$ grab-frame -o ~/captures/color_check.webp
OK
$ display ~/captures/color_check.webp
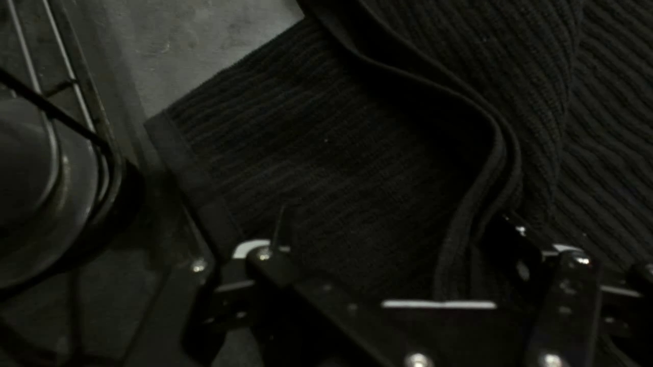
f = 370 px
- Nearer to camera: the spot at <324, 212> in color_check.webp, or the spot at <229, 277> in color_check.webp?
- The spot at <229, 277> in color_check.webp
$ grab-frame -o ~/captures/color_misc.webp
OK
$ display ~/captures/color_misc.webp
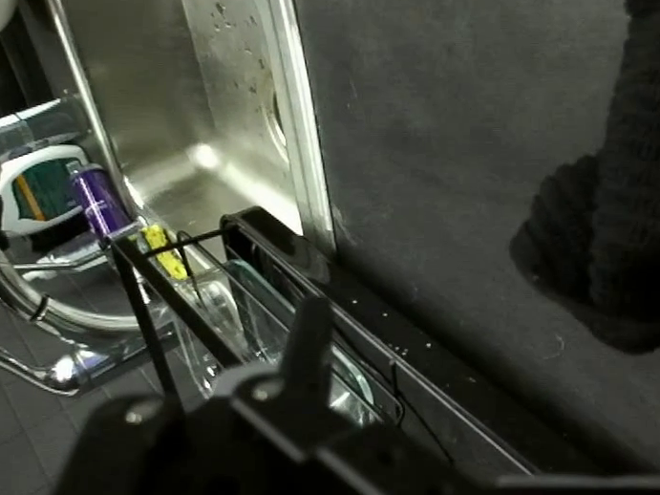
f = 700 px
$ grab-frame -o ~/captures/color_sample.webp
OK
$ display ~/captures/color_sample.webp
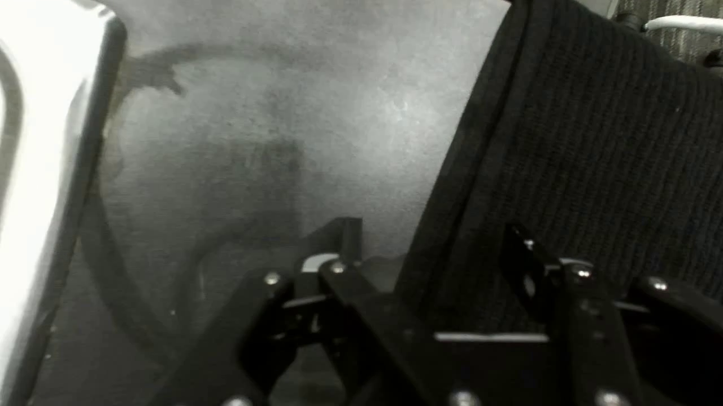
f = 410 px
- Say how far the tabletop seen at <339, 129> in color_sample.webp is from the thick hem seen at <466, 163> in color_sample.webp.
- 0.055 metres
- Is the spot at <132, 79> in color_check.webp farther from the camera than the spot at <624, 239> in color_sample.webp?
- Yep
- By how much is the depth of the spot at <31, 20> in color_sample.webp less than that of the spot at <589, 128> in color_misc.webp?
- 0.120 metres
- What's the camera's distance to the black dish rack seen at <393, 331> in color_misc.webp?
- 0.394 metres
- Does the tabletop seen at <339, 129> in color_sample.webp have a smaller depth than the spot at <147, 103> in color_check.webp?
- Yep
